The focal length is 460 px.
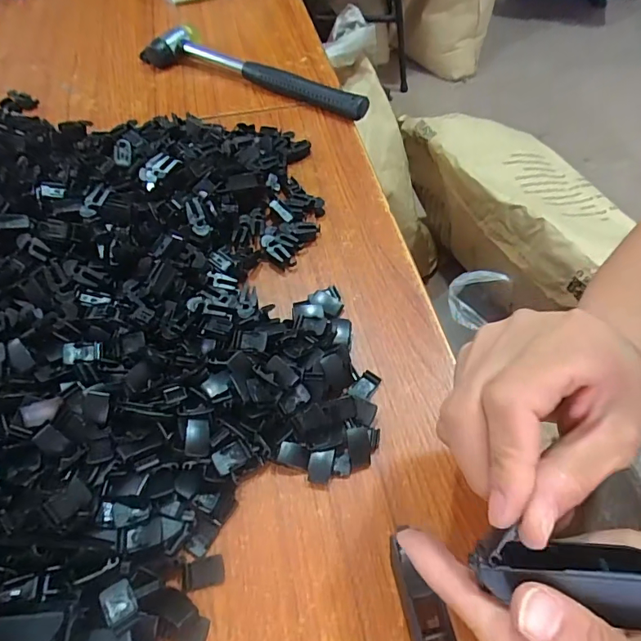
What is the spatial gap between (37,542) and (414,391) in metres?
0.206

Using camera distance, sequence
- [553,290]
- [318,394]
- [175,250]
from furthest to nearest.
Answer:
[553,290]
[175,250]
[318,394]

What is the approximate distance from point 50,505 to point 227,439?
85 millimetres

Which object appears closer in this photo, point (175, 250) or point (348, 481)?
point (348, 481)

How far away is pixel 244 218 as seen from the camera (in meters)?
0.341

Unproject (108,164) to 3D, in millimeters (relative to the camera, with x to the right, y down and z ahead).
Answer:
(-146, -107, 315)

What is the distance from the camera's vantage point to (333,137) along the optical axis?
0.406m

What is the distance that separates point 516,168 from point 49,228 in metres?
0.806

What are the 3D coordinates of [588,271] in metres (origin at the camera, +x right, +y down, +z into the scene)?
(0.386, -0.070, 0.661)

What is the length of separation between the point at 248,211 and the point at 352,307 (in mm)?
110

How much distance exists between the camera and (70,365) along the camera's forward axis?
0.847 ft

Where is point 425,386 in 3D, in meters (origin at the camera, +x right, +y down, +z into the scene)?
(0.063, 0.039, 0.275)

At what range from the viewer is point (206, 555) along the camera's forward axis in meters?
0.227

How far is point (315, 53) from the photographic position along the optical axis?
0.484 meters

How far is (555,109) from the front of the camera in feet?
4.792

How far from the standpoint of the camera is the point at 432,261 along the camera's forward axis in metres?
1.050

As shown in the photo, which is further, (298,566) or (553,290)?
(553,290)

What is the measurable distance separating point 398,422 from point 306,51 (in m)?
0.417

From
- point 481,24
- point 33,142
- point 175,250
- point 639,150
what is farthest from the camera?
point 481,24

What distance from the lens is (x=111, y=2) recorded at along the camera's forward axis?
22.58 inches

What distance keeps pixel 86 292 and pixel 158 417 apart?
99 millimetres

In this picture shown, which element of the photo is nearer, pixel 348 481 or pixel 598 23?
pixel 348 481

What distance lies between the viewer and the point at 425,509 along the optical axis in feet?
0.782
